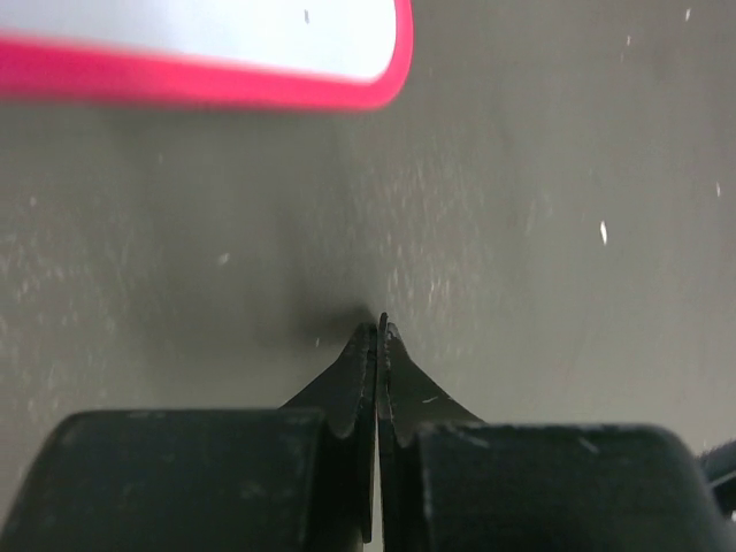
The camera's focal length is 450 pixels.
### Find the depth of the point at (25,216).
0.12m or so.

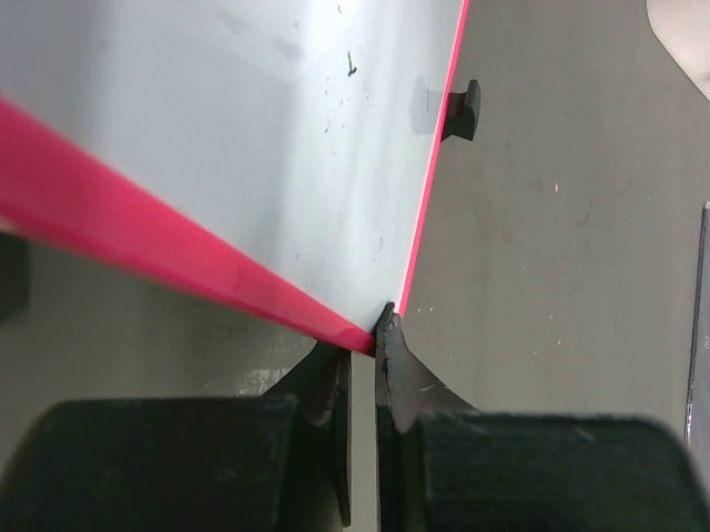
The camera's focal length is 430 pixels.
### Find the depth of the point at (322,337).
0.10m or so.

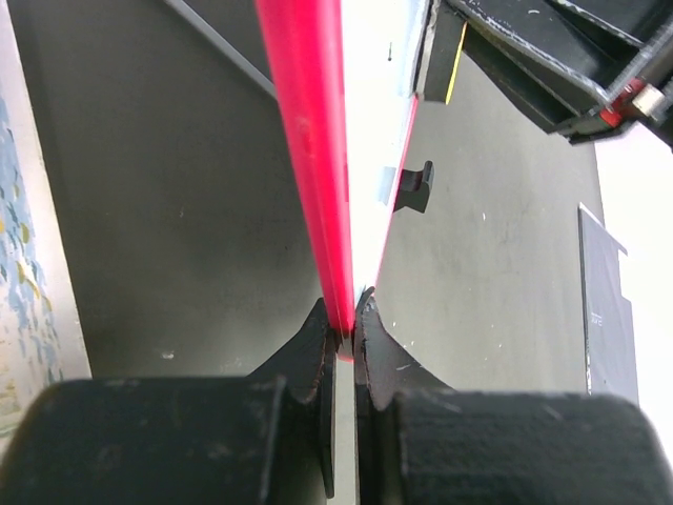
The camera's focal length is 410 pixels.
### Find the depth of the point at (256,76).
0.18m or so.

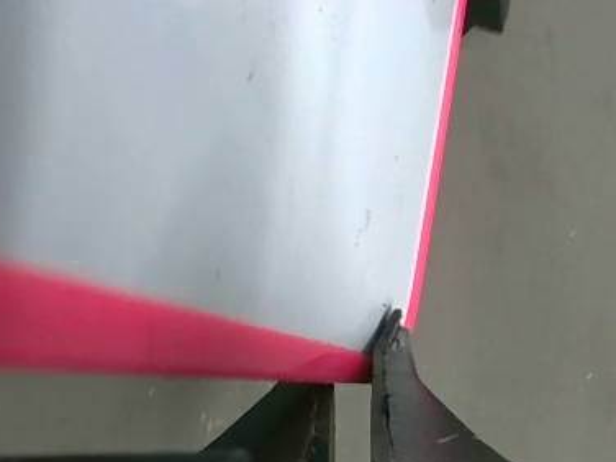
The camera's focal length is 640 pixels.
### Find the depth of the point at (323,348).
0.12m or so.

